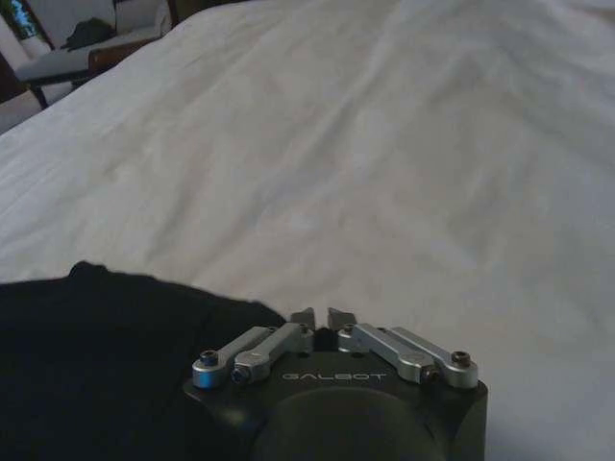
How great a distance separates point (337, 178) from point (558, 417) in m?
0.24

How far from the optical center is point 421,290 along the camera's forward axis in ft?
0.80

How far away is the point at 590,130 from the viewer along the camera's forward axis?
0.33m

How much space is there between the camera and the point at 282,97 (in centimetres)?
52.6

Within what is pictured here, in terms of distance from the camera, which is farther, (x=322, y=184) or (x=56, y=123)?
(x=56, y=123)

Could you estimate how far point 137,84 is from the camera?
754mm

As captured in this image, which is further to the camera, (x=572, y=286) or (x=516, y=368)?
(x=572, y=286)

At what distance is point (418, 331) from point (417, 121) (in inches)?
9.52

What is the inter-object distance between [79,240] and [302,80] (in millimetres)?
374

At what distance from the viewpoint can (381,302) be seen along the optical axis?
246 mm

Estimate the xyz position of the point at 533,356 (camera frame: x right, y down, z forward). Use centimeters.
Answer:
(12.1, 6.5, 19.7)

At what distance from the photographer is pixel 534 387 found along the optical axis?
0.19 metres

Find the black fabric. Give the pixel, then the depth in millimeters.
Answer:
[107,356], 258 millimeters

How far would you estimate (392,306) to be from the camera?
0.791 feet

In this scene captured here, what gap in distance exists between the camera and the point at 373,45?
598mm

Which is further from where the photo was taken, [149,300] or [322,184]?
[322,184]

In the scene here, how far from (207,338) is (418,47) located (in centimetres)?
47.6

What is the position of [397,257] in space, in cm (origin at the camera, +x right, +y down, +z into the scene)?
(6.7, 1.8, 26.8)
